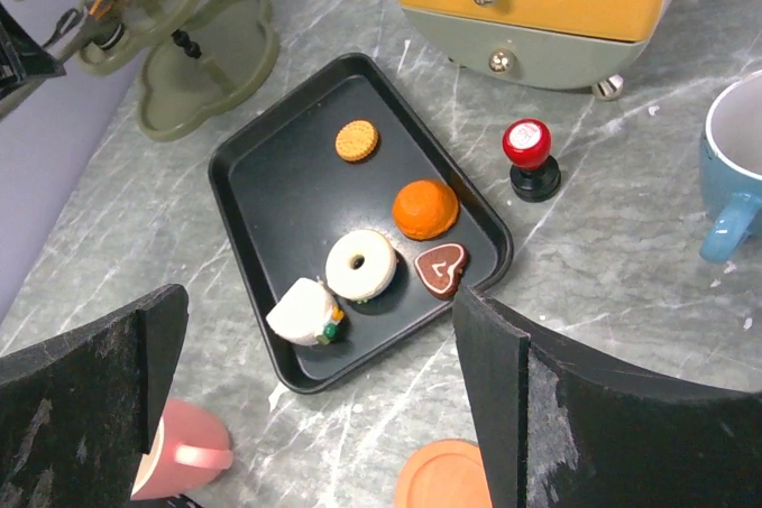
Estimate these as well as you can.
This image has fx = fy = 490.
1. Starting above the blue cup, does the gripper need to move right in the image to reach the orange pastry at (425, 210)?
no
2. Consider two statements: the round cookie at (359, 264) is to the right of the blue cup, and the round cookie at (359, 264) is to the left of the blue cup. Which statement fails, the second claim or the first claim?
the first claim
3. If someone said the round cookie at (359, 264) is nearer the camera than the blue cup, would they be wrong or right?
wrong
